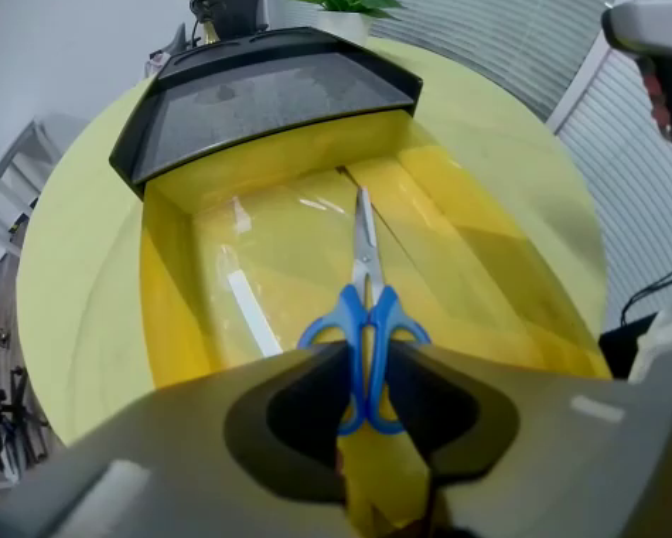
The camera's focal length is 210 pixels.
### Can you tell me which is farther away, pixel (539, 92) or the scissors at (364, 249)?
pixel (539, 92)

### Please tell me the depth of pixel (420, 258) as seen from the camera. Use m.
0.141

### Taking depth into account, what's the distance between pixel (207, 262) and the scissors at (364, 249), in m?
0.105

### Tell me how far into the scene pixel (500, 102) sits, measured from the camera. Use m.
0.271

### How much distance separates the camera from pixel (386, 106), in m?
0.122

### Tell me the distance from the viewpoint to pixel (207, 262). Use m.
0.134

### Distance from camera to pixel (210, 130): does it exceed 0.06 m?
yes

